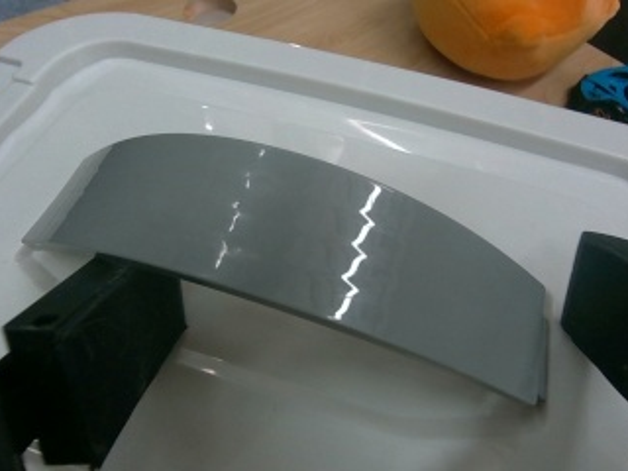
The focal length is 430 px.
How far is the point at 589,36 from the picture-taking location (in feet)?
0.964

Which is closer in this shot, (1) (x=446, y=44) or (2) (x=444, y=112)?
(2) (x=444, y=112)

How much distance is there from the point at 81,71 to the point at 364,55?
0.832 ft

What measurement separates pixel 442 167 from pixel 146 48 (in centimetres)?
12.1

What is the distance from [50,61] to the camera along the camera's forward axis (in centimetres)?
15.2

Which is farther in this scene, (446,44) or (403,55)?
(403,55)

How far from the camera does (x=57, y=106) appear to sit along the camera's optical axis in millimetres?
155

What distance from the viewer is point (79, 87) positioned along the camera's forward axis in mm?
162

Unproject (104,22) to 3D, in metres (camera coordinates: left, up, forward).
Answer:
(0.082, 0.084, 0.171)

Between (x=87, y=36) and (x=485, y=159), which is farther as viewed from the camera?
(x=87, y=36)

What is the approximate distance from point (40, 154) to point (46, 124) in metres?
0.016

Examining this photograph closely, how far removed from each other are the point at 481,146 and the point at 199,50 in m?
0.112

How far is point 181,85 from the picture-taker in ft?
0.538

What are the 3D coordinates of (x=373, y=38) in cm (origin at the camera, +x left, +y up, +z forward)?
(-5.4, 17.5, 37.5)

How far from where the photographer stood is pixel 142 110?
155 millimetres

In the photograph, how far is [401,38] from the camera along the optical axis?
0.375m

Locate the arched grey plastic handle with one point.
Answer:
[311, 256]

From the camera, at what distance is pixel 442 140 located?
0.151m
